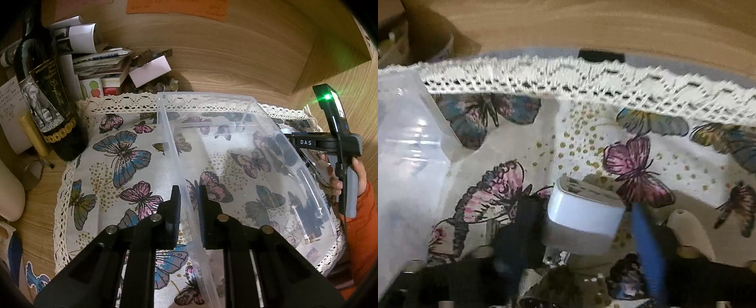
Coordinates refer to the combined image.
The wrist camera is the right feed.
Along the camera's viewing axis, the dark metal bell at pixel (551, 299) is 0.118 m out.
Depth comparison of the surface at (677, 86) and the white charger cube at pixel (586, 217): the farther is the surface at (677, 86).
Of the surface at (638, 306) and the surface at (747, 0), the one sitting further away is the surface at (747, 0).
From the look of it, the surface at (498, 189) is 0.152 m from the camera.
In the depth comparison of the surface at (656, 154) and the surface at (539, 6), the closer one is the surface at (656, 154).
From the viewpoint of this photo, the surface at (682, 146) is 0.157 m away.
